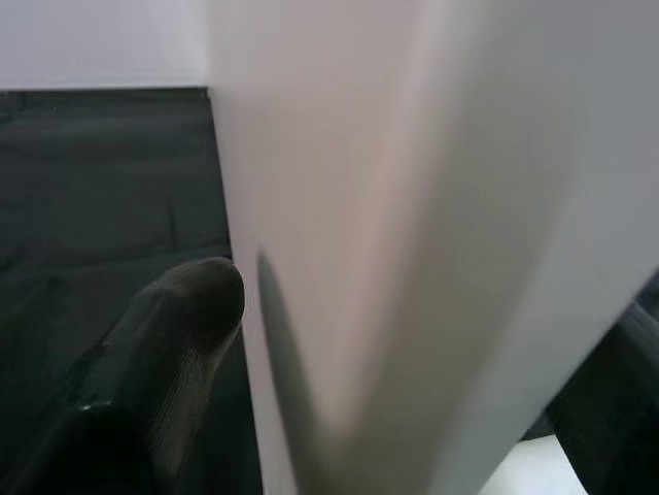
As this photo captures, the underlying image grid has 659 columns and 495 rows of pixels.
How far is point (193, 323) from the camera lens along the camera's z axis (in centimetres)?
7.0

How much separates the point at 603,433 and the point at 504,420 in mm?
14

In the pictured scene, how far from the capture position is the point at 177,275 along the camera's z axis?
0.078 meters

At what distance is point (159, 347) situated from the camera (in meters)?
0.061

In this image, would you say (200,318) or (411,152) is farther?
(200,318)

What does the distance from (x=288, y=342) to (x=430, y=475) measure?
38 mm

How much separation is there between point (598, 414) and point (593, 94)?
5.0 cm

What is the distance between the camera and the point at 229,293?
84 millimetres

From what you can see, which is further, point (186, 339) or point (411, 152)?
point (186, 339)

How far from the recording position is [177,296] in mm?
71

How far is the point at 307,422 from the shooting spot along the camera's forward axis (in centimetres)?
7.5

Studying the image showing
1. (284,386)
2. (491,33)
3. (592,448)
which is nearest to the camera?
(491,33)

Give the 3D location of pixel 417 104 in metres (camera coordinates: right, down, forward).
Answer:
(0.009, -0.015, 0.045)

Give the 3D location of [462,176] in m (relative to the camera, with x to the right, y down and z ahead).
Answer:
(0.014, -0.008, 0.047)

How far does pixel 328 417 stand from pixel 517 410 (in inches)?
1.22

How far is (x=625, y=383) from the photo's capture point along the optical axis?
0.199 ft

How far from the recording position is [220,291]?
0.081 meters
